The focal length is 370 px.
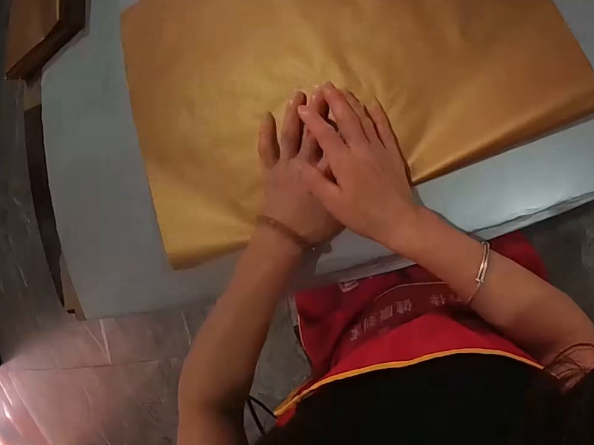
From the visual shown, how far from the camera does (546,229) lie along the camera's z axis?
0.775 meters

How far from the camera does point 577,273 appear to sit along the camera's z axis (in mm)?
752

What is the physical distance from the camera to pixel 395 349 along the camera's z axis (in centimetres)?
25.8

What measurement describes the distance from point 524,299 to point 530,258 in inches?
7.13

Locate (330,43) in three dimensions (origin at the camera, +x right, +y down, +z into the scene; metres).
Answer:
(0.026, -0.182, 0.347)

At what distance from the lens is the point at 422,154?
335 mm

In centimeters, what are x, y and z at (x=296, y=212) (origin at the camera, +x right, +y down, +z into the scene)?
(-0.1, -0.9, 35.2)

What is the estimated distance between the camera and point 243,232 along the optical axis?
0.378 metres

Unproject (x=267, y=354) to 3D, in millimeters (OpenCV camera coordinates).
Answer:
(-102, 379, 1028)

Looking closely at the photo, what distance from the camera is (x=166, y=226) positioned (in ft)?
1.331

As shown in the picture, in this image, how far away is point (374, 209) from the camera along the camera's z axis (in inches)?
12.03

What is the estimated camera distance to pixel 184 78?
1.300 ft

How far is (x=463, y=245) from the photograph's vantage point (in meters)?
0.290
